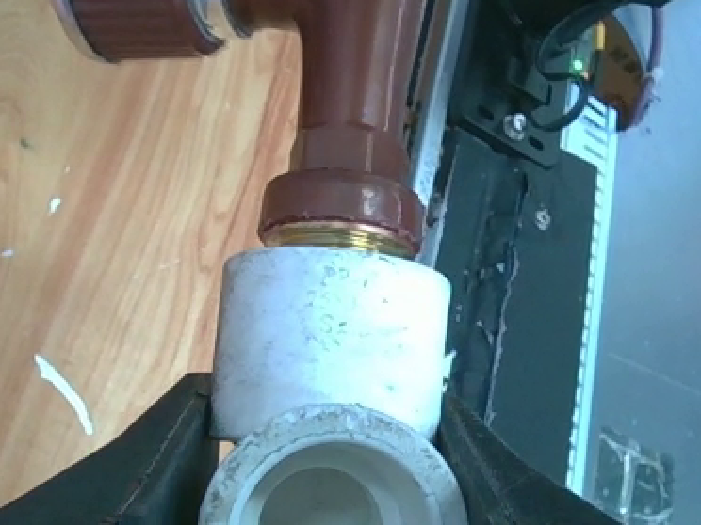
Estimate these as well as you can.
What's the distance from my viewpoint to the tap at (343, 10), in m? 0.135 meters.
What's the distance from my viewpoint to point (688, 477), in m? 0.443 meters.
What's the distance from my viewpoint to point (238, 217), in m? 0.344 meters.
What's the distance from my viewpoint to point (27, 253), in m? 0.293 meters.
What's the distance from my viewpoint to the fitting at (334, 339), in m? 0.114 meters.
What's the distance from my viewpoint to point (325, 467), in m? 0.105 meters.
